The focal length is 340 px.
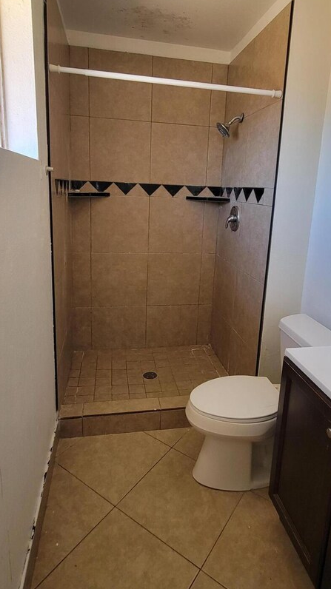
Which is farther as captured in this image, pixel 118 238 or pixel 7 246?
pixel 118 238

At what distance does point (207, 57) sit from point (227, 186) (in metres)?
0.96

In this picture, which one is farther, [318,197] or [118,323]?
[118,323]

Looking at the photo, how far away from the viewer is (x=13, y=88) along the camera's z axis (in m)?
1.19

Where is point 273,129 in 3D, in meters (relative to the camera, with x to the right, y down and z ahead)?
(0.58, -0.89, 1.67)

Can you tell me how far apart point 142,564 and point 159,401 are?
2.76ft

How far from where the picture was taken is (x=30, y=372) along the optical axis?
4.30ft

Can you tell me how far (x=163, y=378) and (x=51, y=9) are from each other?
7.25 feet

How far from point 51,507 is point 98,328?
4.31 feet

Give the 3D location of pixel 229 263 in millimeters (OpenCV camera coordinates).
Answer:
(470, -241, 2394)

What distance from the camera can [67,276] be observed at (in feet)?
7.57

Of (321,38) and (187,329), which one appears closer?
(321,38)

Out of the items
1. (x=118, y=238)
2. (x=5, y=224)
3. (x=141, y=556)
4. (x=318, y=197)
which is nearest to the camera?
(x=5, y=224)

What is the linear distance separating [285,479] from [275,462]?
8cm

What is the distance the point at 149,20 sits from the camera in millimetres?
1885

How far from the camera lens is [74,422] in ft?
6.55

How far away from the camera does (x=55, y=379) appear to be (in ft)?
6.21

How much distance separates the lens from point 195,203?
2566 mm

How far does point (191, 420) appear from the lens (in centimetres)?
161

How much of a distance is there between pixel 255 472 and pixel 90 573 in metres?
0.82

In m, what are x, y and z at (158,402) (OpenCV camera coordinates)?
(-0.04, 0.64, 2.14)

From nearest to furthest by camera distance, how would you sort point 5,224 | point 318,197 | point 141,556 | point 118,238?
point 5,224 < point 141,556 < point 318,197 < point 118,238

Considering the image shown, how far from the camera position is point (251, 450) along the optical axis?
167 centimetres
